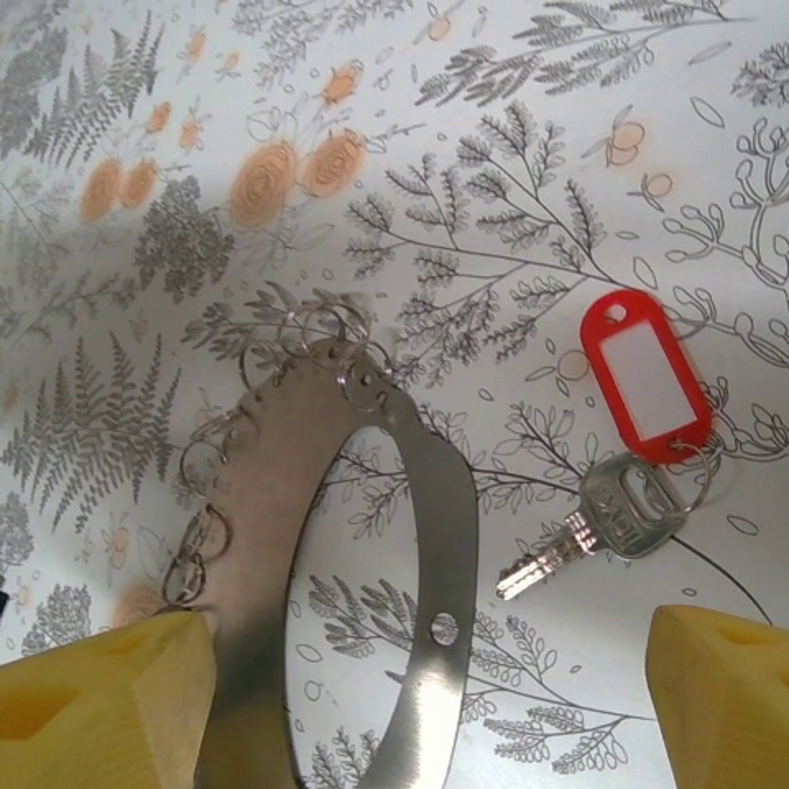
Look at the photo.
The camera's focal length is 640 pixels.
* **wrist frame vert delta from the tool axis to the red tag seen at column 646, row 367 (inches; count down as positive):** -0.3
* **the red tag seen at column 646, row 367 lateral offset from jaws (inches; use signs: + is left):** -2.2
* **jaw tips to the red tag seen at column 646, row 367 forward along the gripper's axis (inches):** 3.2
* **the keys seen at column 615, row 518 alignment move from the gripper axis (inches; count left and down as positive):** -1.9, 1.0
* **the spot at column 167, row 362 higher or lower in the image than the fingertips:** higher
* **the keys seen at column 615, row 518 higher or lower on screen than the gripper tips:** higher
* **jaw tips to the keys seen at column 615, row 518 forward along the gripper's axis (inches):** 2.5
